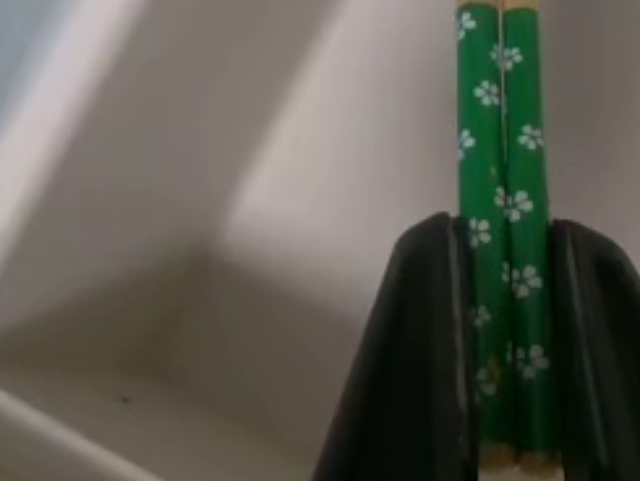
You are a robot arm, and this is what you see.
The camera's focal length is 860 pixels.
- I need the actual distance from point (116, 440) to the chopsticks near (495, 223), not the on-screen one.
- ~0.16 m
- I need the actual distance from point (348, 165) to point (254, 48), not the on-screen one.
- ~0.07 m
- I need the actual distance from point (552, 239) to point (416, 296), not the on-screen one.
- ~0.03 m
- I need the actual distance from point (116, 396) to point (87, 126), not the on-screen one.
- ~0.10 m
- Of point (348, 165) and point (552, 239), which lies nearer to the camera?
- point (552, 239)
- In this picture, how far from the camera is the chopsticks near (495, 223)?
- ~0.12 m
